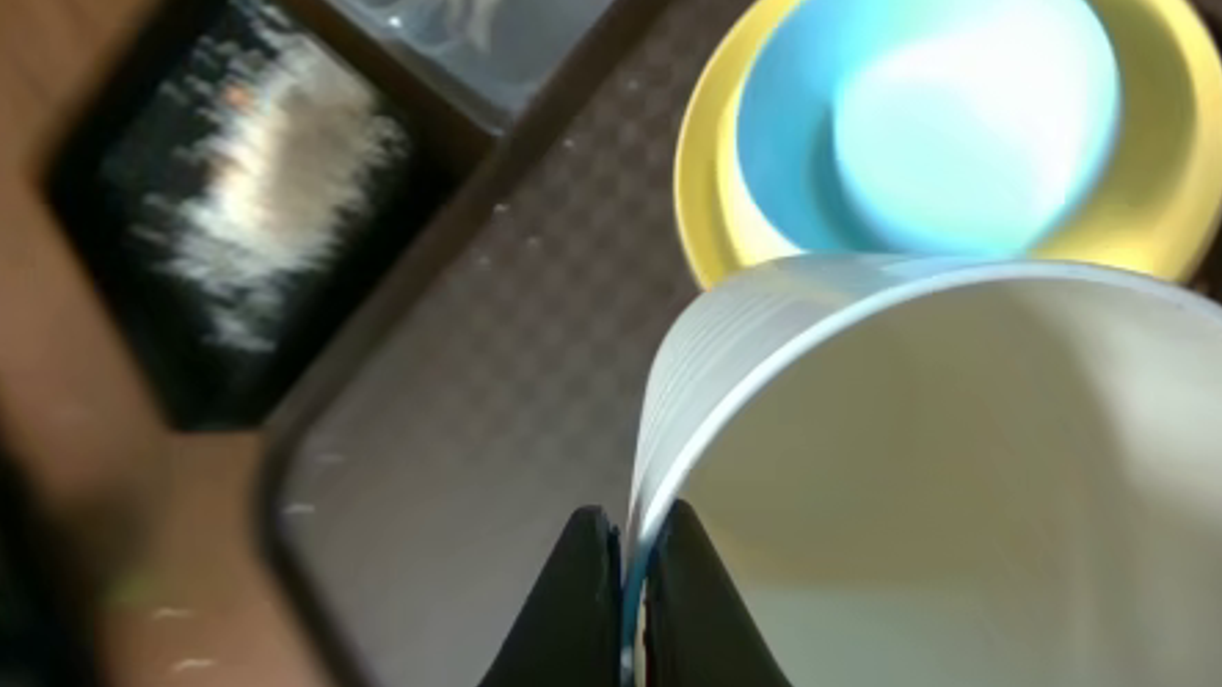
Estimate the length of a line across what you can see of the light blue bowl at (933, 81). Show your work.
Real size ≈ 11.8 cm
Edge pixels: (743, 100), (1118, 100)
Apparent size = 1118 − 743 = 375 px
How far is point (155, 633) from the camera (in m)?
0.432
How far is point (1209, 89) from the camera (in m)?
0.280
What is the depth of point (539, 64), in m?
0.427
